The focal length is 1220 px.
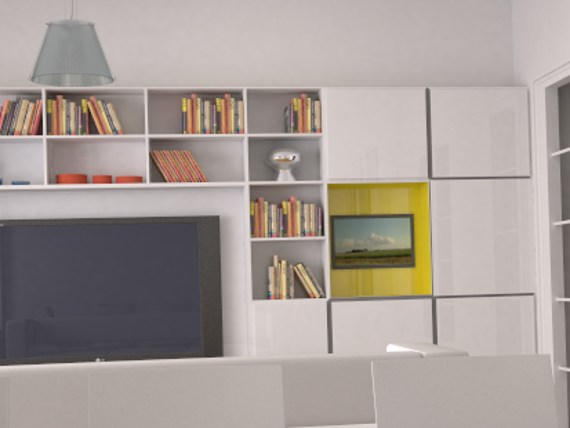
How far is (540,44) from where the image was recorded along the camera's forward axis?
839cm

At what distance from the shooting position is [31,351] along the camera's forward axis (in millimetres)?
8441

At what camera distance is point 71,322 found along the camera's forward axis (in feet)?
27.8

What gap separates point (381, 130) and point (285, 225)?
3.10 feet

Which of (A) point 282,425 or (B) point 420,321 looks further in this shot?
(B) point 420,321

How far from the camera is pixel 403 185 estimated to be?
8.83 m

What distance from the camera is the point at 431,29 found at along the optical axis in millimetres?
9015

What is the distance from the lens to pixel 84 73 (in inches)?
257

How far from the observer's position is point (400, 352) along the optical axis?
4.65 m

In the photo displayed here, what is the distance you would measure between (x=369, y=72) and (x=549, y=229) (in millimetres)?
1796

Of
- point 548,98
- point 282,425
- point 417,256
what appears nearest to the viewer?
point 282,425

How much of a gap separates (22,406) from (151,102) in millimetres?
4478

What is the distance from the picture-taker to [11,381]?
447cm

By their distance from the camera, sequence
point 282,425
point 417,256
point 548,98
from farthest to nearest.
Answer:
point 417,256, point 548,98, point 282,425

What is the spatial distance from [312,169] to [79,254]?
68.2 inches

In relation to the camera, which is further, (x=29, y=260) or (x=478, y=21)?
(x=478, y=21)

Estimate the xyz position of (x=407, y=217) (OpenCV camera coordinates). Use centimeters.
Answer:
(89, 3, 881)

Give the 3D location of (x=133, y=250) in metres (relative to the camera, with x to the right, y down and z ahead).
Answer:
(-1.04, 0.26, 8.54)

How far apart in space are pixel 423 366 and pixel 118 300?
5587 millimetres

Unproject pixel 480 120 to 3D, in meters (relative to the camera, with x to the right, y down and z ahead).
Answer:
(1.39, -0.66, 8.61)

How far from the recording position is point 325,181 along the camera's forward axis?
849 cm

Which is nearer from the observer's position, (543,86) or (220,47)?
(543,86)

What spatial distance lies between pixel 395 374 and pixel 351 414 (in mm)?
1516
